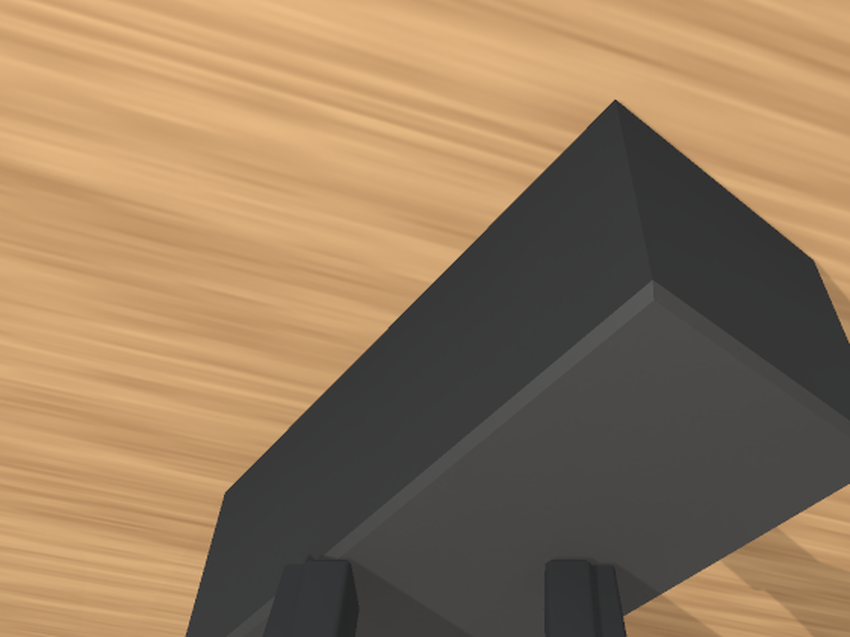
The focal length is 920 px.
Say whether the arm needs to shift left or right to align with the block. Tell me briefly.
For the block, it's right.
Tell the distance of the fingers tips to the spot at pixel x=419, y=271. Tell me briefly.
About 50 mm from the spot at pixel x=419, y=271.
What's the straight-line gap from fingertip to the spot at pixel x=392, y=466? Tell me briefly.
I'd put it at 20 mm.
